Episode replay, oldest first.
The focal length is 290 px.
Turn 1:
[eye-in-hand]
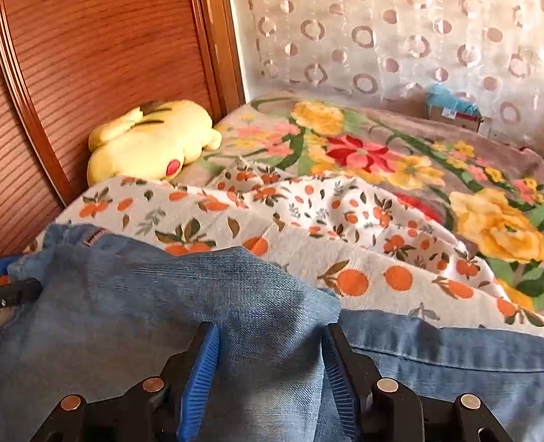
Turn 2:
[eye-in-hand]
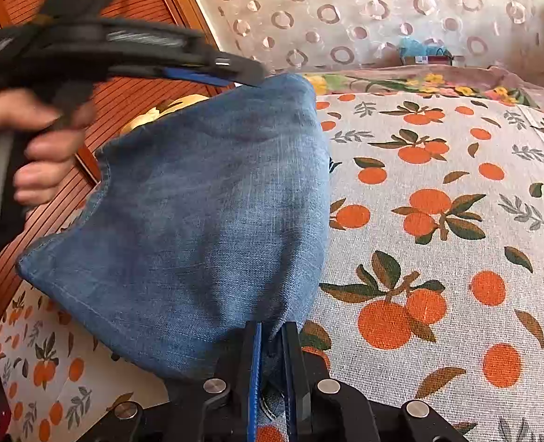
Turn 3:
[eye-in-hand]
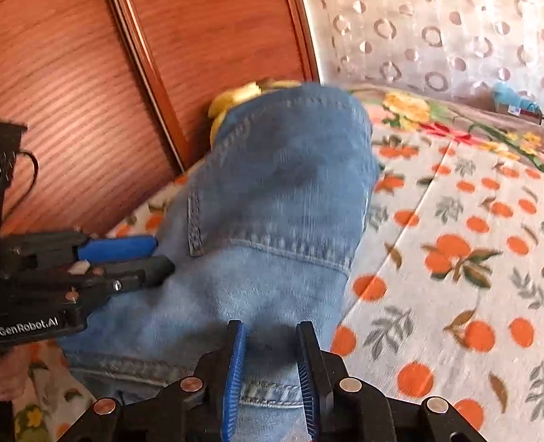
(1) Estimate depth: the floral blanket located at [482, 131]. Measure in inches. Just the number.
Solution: 32.3
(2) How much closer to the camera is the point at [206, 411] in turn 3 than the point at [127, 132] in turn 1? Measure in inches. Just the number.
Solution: 21.3
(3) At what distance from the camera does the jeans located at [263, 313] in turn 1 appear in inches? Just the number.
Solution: 4.7
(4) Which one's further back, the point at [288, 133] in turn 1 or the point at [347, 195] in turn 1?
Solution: point at [288, 133] in turn 1
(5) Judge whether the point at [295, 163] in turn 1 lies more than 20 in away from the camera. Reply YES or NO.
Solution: YES
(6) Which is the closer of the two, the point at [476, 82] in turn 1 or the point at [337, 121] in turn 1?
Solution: point at [337, 121] in turn 1
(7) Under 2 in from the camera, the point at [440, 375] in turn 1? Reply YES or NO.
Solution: NO
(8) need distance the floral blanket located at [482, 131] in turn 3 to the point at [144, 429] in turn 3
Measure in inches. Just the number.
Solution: 45.8
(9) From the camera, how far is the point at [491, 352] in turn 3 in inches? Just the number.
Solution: 5.2
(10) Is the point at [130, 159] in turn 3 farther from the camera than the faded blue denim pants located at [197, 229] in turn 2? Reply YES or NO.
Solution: YES
